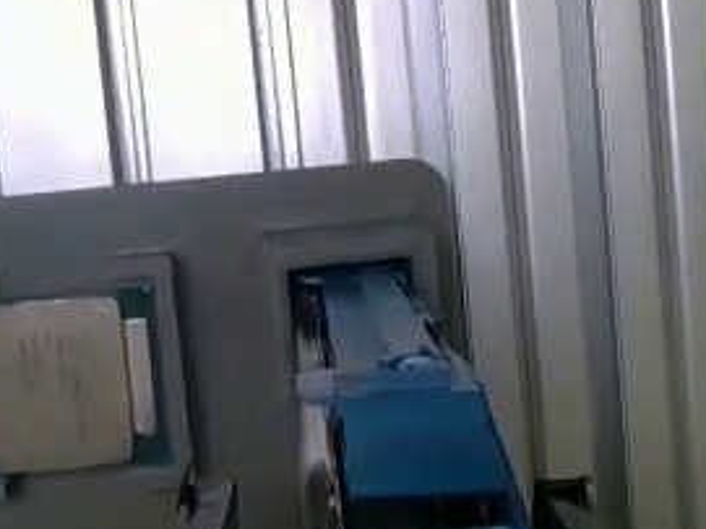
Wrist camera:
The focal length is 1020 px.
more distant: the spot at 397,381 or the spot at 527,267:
spot at 527,267
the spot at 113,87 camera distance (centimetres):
26.1
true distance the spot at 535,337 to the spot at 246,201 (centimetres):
8.5
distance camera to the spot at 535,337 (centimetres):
27.7
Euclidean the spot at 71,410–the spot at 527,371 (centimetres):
12.0
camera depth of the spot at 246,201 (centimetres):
25.9
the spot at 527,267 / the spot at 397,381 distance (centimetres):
15.3
